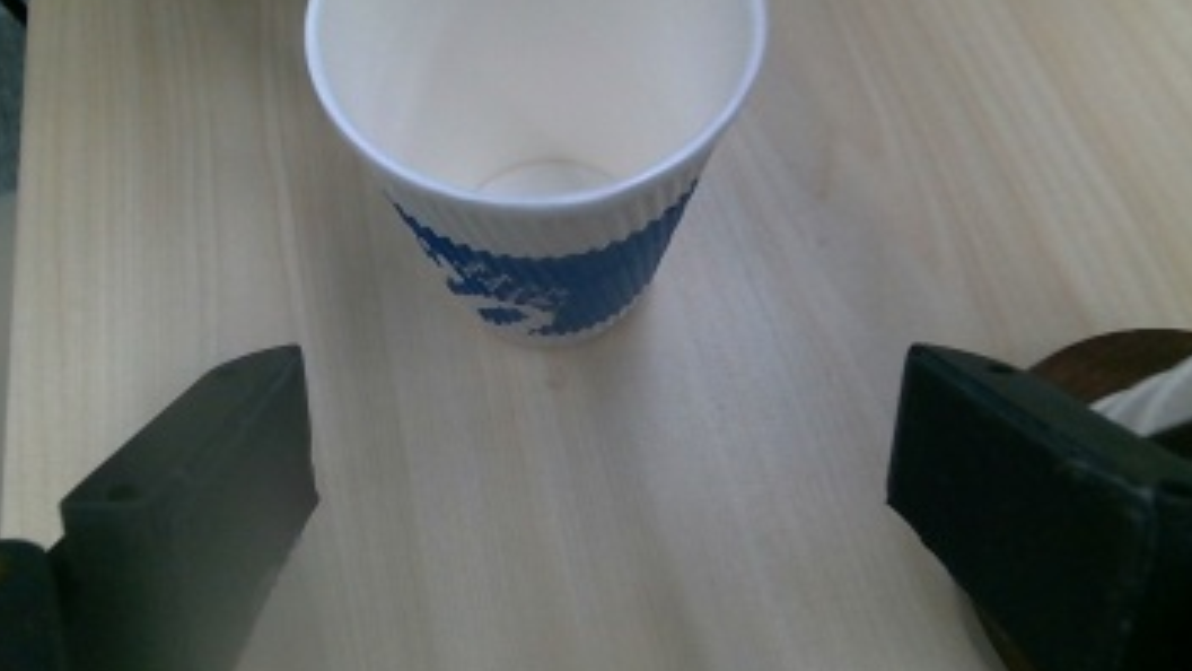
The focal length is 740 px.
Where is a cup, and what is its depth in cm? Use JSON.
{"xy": [540, 120], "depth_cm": 20.3}
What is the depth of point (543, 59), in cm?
18.0
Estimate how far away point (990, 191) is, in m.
0.209
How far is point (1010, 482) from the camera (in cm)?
7.5
